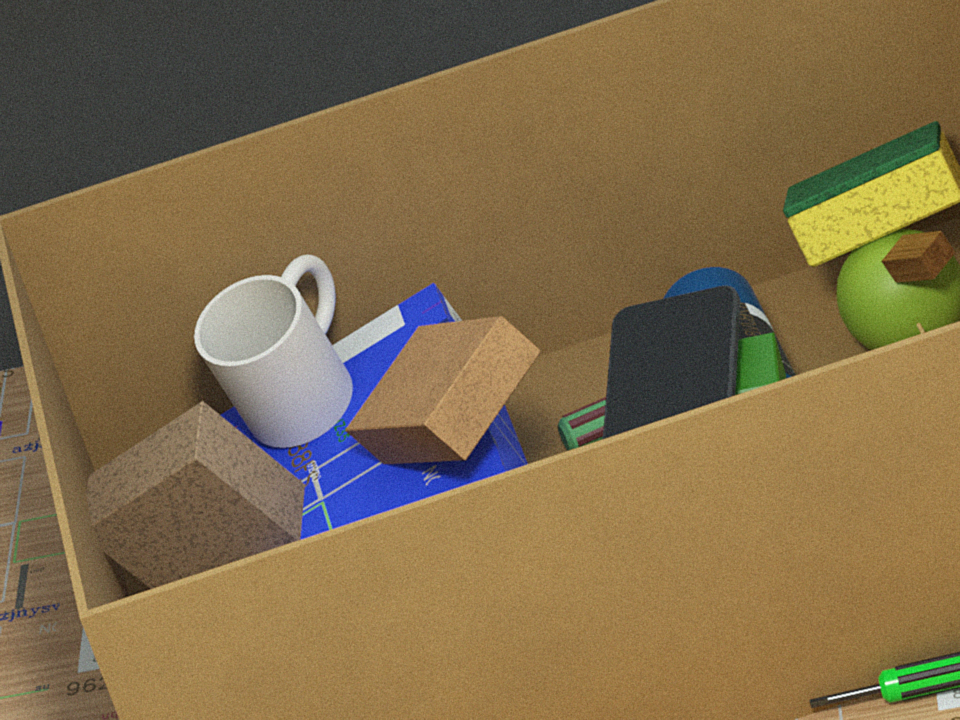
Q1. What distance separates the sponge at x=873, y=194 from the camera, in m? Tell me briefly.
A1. 2.5 m or so.

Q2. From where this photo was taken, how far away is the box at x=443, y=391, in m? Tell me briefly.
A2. Depth: 2.3 m.

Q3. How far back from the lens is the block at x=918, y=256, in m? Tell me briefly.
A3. 2.5 m.

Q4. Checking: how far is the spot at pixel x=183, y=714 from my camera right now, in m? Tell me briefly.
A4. Maybe 2.2 m.

